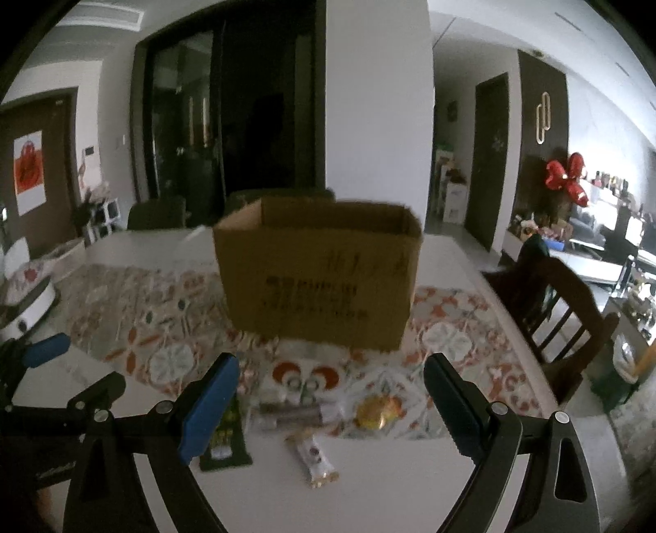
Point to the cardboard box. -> (319,274)
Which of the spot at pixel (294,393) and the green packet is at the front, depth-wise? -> The green packet.
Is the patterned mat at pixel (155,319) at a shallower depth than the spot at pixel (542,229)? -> Yes.
